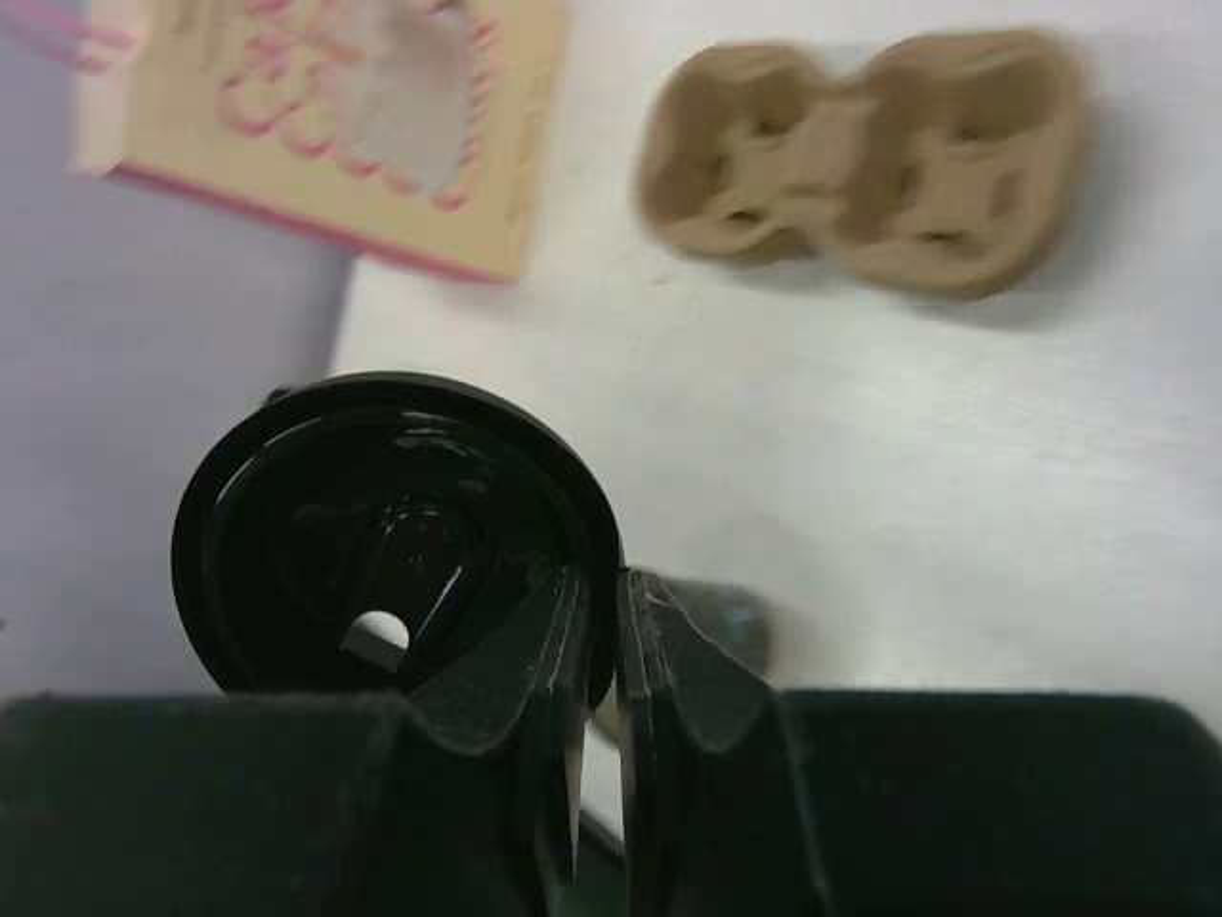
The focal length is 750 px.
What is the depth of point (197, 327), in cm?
70.0
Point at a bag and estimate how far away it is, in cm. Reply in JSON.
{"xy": [375, 125], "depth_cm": 47.9}
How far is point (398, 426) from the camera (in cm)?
14.5
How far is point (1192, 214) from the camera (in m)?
0.305
